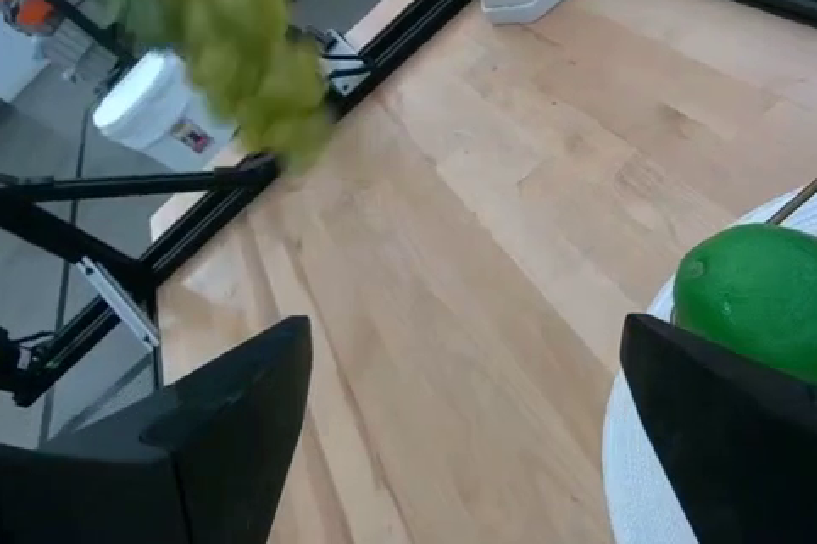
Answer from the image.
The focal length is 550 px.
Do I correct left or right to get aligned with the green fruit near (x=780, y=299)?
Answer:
That's right.
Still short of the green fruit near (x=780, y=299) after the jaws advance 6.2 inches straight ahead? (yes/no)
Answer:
no
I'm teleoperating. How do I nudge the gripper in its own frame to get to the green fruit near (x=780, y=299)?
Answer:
You'd move 4.8 inches right, 1.2 inches down and 3.1 inches forward.
